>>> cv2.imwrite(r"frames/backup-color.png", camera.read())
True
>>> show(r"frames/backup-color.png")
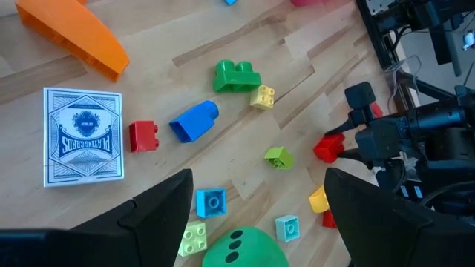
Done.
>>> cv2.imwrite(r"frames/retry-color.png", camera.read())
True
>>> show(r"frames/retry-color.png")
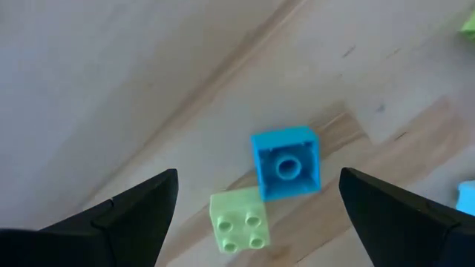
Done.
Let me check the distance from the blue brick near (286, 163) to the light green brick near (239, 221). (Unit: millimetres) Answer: 44
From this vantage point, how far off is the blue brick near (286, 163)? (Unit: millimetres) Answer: 128
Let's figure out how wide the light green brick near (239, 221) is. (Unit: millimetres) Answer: 32
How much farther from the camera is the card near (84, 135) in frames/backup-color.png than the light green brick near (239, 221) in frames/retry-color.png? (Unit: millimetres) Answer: 93
